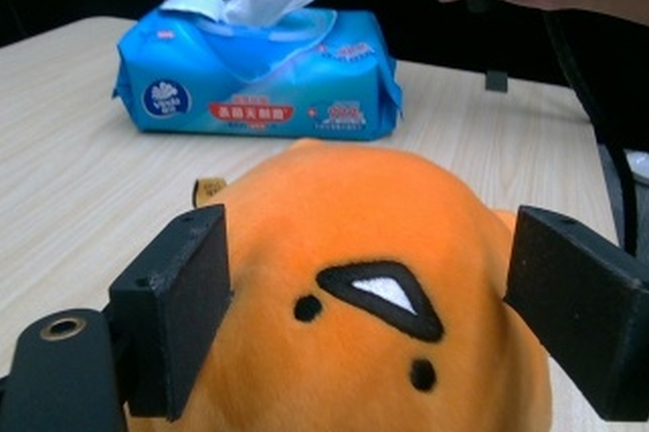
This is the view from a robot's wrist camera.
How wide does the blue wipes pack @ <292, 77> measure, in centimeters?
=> 7.7 cm
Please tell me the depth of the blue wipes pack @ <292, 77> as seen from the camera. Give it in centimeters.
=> 30.7 cm
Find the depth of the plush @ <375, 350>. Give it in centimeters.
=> 7.8 cm
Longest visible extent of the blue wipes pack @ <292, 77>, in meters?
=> 0.197 m
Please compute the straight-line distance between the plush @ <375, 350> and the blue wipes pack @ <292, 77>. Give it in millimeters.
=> 259 mm
